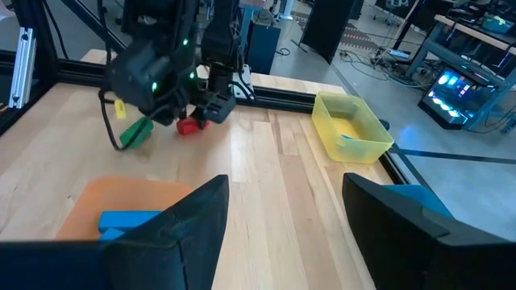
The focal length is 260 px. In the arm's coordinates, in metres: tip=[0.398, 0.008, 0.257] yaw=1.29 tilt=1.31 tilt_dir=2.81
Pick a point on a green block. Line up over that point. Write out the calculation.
Green block: pixel (136, 132)
Spot straight below the gripper: below the picture
Offset right in the picture ≈ -0.178 m
Offset up in the picture ≈ 0.292 m
Picture right, in the arm's axes = (cos(yaw), sin(yaw)) = (cos(1.29), sin(1.29)) = (0.277, 0.961)
Picture up, in the arm's axes = (-sin(yaw), cos(yaw)) = (-0.961, 0.277)
Move = offset right × picture right + offset up × picture up = -0.178 × (0.277, 0.961) + 0.292 × (-0.961, 0.277) = (-0.330, -0.090) m
Target = tip + move = (0.398, 0.008) + (-0.330, -0.090) = (0.068, -0.082) m
Distance to move = √((-0.330)² + (-0.090)²) = 0.342 m
Lined up to begin with (within 0.02 m)? 0.342 ≥ 0.02, so no
